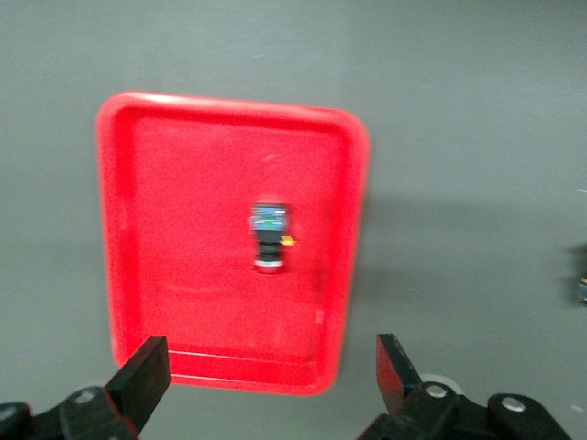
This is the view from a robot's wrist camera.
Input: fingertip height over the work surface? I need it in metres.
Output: I'd estimate 0.240 meters.
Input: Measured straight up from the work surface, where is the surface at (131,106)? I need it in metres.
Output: It's 0.020 meters up.
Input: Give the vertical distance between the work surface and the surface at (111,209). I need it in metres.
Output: It's 0.023 meters up.
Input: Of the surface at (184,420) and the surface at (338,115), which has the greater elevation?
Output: It's the surface at (338,115).
